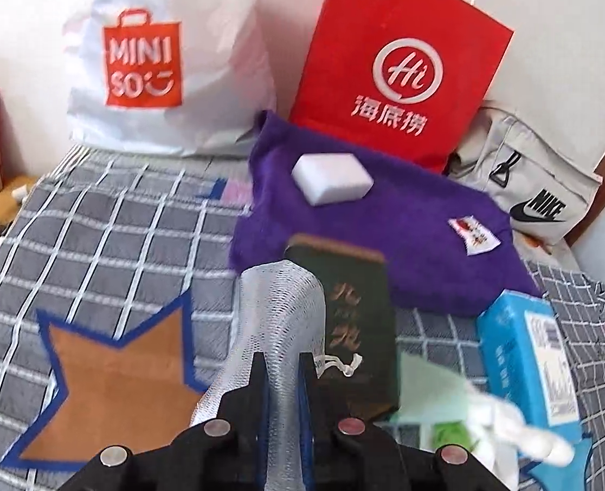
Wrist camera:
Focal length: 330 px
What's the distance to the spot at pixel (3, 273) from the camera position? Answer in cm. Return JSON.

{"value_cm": 20.0}

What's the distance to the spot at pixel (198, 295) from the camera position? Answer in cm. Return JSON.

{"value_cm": 25.3}

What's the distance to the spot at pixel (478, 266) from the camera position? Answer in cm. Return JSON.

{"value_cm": 38.2}

